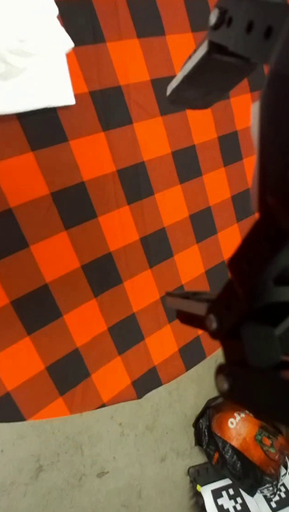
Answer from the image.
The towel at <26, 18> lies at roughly 307 mm from the camera.
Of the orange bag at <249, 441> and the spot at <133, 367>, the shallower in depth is the spot at <133, 367>.
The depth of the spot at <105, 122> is 364 mm.
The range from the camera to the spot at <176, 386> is 1518 mm.
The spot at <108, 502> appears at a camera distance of 1367 mm.
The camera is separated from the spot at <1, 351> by 330 mm.
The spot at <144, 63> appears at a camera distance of 384 mm.
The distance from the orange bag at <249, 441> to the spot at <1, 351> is 1413 mm.
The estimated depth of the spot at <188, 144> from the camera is 431 mm.
